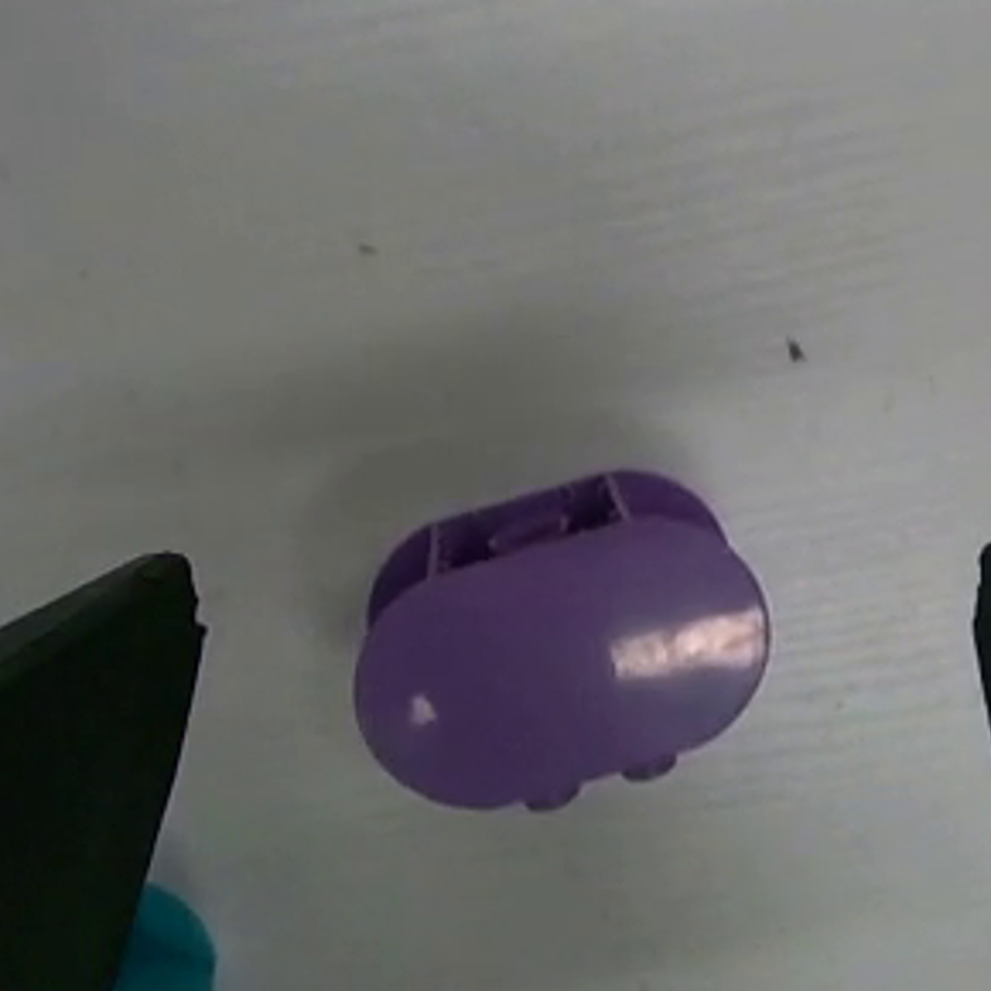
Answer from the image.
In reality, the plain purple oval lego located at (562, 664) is 1.4 in wide.
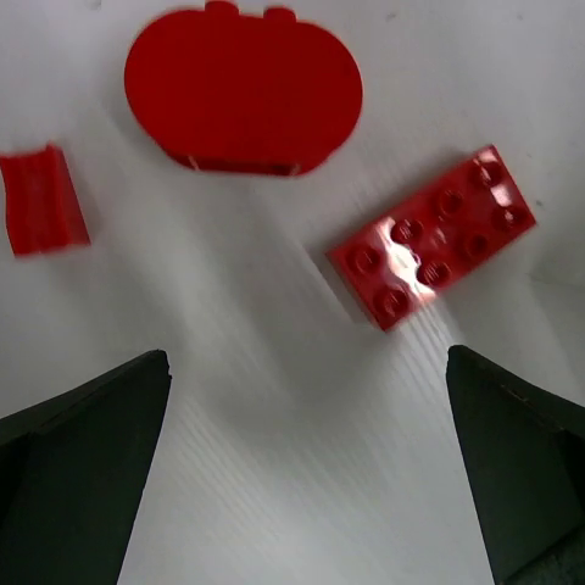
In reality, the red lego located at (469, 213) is 1.2 in wide.
